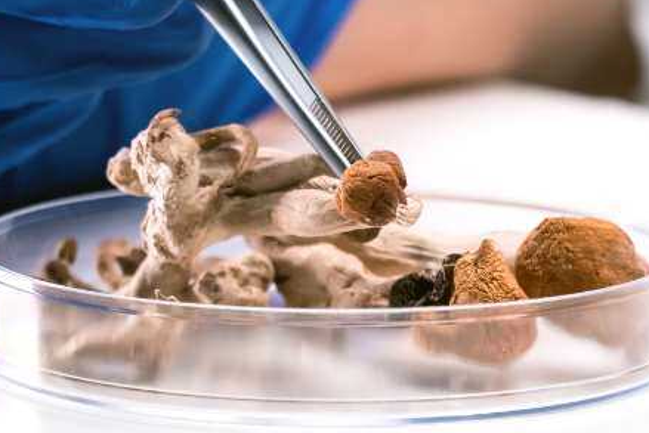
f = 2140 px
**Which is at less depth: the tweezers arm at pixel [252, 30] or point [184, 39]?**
The tweezers arm at pixel [252, 30].

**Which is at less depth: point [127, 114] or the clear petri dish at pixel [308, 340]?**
The clear petri dish at pixel [308, 340].

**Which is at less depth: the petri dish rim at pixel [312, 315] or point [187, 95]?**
The petri dish rim at pixel [312, 315].

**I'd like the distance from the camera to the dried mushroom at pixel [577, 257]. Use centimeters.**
Approx. 28.5 centimeters.

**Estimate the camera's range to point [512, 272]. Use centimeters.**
Approx. 28.8 centimeters.

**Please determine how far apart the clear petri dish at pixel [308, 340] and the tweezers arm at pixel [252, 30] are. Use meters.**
Approx. 0.053 meters.

